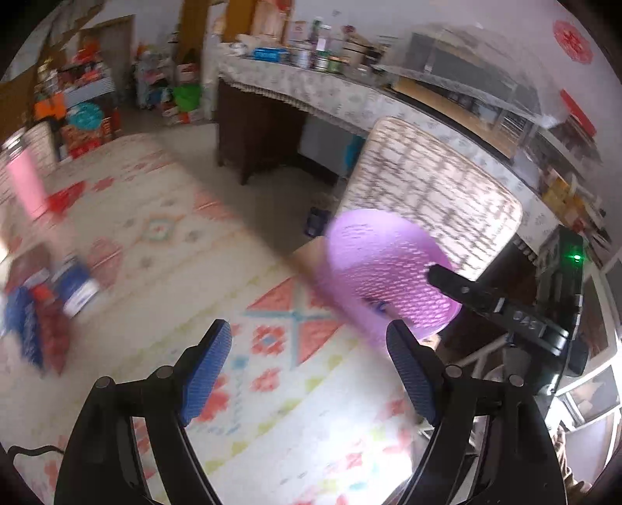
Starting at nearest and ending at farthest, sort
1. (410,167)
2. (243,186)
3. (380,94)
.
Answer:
1. (410,167)
2. (380,94)
3. (243,186)

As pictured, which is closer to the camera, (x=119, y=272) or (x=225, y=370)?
(x=225, y=370)

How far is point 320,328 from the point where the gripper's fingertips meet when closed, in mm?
118

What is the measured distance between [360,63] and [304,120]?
0.734 metres

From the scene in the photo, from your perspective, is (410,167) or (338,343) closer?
(338,343)

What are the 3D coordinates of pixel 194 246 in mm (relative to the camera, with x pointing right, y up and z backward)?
(-144, 15, -275)

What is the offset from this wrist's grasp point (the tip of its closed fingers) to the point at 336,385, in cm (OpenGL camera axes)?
(2.6, -8.7, -7.5)

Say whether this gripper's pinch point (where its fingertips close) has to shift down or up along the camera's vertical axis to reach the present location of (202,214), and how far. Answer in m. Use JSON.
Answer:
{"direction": "up", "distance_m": 0.097}

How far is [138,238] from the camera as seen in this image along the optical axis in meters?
0.262

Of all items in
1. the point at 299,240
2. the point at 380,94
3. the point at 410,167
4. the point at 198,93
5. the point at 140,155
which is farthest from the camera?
the point at 198,93

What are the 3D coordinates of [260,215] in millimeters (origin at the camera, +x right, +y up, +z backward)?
(-308, 273, -1458)

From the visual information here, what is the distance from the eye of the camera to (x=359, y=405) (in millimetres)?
195

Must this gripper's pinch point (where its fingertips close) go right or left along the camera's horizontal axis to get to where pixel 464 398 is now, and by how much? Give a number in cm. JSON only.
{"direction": "right", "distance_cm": 4.9}

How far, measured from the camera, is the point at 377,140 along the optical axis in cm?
51.1

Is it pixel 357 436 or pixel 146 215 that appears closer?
pixel 357 436

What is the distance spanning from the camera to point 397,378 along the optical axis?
21.9 cm

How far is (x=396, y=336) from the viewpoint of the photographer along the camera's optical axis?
3.79 inches

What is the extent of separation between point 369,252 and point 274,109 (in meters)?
1.336

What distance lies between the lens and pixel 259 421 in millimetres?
170

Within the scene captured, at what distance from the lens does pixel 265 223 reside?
142.5 cm

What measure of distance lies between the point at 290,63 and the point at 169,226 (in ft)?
3.586

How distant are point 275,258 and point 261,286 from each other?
4.6 centimetres

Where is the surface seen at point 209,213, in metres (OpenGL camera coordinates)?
(-0.143, 0.064, -0.315)

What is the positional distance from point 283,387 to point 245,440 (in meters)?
0.063

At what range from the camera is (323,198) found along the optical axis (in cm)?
127.5

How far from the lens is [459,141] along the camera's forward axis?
0.602 metres

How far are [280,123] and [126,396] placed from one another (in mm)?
1713
